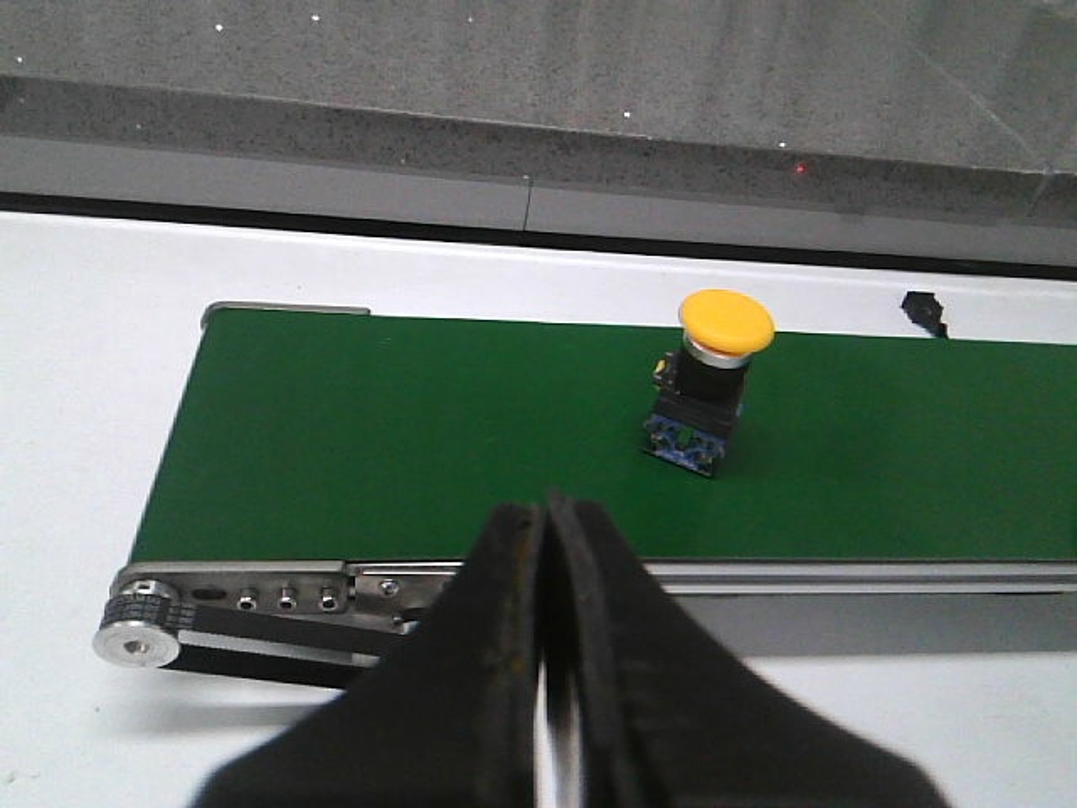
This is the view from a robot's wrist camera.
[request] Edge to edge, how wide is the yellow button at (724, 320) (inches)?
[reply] 1.4 inches
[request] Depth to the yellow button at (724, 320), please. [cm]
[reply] 32.5 centimetres
